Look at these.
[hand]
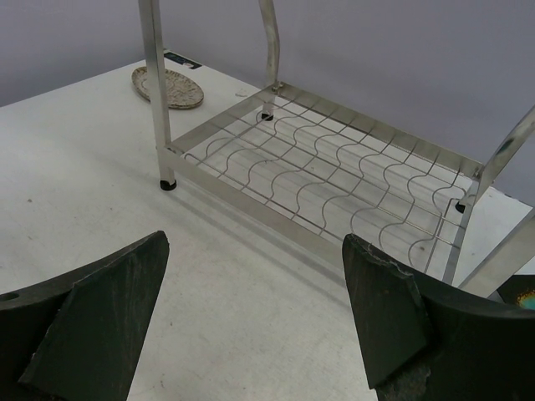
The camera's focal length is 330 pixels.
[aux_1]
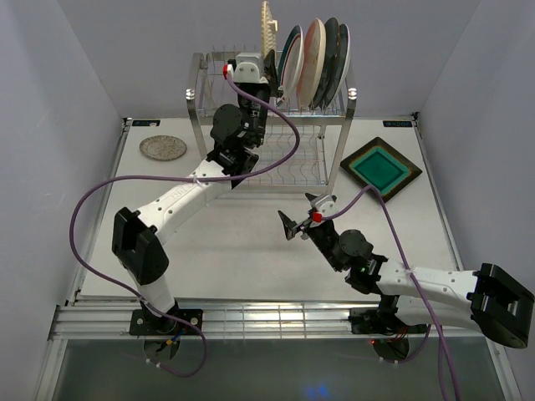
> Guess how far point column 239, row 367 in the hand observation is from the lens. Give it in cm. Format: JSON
{"value_cm": 31.2}
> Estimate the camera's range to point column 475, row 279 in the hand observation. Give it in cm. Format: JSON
{"value_cm": 26.7}
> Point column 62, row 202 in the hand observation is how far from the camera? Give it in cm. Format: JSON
{"value_cm": 43.1}
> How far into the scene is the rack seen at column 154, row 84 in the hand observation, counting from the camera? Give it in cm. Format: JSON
{"value_cm": 36.6}
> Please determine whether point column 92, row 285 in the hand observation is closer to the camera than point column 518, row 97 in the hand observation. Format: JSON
{"value": true}
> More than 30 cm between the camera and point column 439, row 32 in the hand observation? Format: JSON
{"value": true}
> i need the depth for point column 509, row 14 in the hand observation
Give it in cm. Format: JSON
{"value_cm": 45.3}
